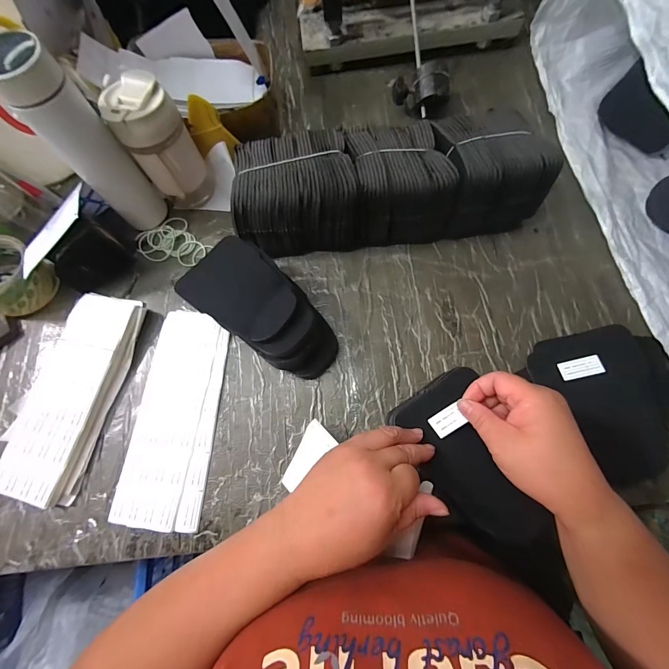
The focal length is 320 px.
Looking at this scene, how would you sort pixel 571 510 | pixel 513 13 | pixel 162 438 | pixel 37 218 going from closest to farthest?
1. pixel 571 510
2. pixel 162 438
3. pixel 37 218
4. pixel 513 13

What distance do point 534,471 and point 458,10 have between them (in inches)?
27.36

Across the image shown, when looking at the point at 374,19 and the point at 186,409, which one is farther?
the point at 374,19

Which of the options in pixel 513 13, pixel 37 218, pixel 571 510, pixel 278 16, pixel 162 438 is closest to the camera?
pixel 571 510

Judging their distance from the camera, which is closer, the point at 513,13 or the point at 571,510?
the point at 571,510

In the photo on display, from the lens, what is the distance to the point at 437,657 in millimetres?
193

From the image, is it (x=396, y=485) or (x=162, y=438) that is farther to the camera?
(x=162, y=438)

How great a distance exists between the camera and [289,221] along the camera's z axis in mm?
414

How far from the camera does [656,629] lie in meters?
0.219

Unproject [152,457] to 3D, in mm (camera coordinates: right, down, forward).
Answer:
(-222, 150, 395)

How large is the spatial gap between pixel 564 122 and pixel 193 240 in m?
0.597

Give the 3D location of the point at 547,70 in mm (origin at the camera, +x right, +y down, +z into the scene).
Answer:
(332, -412, 505)

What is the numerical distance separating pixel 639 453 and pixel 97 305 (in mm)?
665

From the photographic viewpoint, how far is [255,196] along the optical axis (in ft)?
1.258

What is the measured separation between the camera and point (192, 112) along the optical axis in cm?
42.5

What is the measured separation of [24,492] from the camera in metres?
0.377

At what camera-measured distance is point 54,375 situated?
0.423 meters

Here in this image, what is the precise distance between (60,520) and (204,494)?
17.3 centimetres

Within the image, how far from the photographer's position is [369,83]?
56.2cm

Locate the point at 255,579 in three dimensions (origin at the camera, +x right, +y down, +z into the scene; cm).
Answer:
(-5.6, 17.5, 23.1)

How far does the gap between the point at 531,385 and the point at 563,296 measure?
241 millimetres

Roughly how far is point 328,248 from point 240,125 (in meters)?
0.218

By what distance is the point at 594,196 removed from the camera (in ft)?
1.483
